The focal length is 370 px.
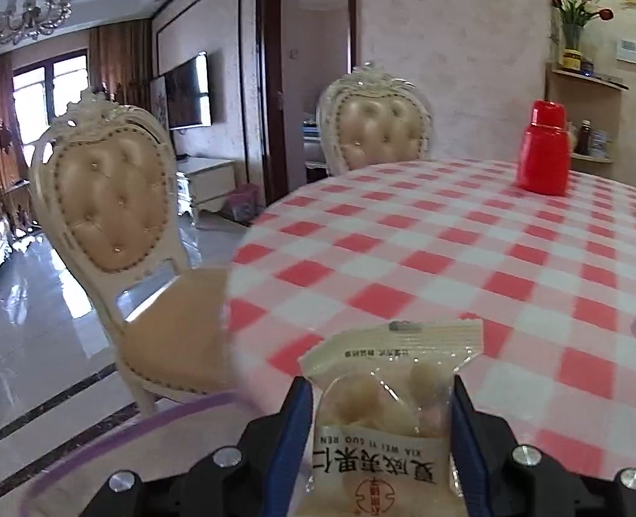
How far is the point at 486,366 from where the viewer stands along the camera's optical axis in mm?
279

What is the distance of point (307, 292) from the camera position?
1.355ft

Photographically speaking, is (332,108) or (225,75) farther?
(225,75)

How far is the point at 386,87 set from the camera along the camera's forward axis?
4.767 feet

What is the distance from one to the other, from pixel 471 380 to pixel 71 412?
1.61 m

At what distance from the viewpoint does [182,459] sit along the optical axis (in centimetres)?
29.3

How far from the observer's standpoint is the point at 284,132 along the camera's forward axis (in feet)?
9.12

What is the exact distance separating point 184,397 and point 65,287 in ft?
7.40

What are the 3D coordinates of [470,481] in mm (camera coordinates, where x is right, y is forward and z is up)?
(35, 71, -53)

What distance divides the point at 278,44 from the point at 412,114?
5.165 feet

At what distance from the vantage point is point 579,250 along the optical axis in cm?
47.8

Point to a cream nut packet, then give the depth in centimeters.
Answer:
[387,435], 10.6 centimeters

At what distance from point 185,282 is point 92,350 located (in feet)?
3.30

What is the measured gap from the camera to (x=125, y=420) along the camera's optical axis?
1181 millimetres

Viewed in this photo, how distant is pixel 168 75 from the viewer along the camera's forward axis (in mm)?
3714

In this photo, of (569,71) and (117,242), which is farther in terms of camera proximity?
(569,71)

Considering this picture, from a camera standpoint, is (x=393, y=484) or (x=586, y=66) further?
(x=586, y=66)

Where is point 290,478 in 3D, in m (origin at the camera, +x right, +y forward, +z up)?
(-0.009, 0.082, -0.055)
